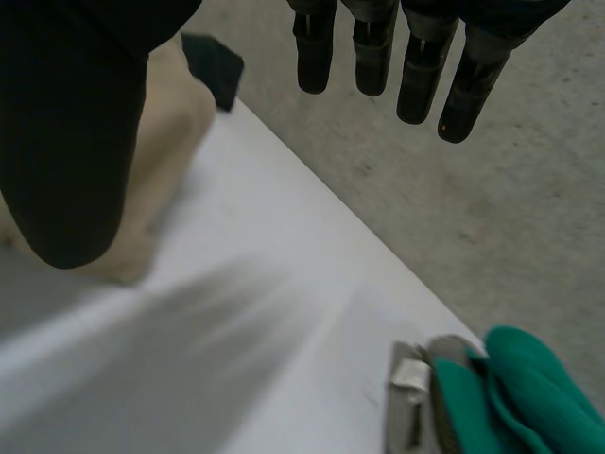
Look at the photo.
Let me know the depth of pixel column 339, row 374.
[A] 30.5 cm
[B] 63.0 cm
A

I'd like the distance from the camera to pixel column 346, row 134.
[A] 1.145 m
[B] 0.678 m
B

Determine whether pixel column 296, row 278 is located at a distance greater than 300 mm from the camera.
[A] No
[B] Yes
B

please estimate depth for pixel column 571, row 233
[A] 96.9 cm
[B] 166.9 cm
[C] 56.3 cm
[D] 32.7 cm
C

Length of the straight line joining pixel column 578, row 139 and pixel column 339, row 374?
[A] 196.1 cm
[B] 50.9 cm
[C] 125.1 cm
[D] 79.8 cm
B

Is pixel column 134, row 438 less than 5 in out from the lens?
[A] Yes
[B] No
B

